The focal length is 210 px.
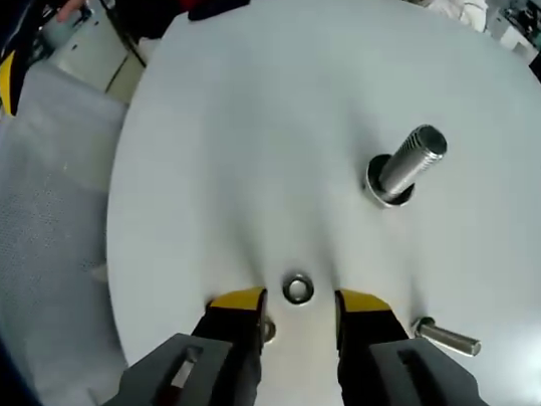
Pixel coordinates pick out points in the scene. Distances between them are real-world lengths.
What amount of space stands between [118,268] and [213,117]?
15.4cm

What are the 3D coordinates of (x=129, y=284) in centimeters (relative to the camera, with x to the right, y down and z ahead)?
(-11.6, 6.6, 13.7)

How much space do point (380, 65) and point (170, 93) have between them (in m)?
0.227

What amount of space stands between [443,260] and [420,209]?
44 millimetres

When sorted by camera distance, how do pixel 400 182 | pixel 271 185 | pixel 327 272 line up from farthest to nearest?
pixel 271 185
pixel 327 272
pixel 400 182

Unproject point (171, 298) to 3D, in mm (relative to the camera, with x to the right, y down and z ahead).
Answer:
(-73, 68, 131)

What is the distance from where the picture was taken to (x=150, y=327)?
126 millimetres

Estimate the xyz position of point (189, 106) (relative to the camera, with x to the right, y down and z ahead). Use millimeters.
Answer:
(-79, -91, 178)

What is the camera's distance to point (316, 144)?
150mm

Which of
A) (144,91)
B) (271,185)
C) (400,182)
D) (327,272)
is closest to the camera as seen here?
(400,182)

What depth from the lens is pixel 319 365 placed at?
107 millimetres

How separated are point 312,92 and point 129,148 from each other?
18.2 cm

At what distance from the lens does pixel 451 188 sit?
0.415 feet

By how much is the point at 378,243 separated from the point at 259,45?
234 mm

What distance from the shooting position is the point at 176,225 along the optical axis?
0.145m

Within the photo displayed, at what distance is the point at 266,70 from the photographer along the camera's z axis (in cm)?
17.9

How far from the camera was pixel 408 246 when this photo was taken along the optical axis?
0.398 feet

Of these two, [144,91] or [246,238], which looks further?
[144,91]

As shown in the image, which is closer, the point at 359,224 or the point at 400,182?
the point at 400,182

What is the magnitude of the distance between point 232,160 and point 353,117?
102 millimetres

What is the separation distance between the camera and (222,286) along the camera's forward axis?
0.426 ft

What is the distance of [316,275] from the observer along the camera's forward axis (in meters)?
0.125
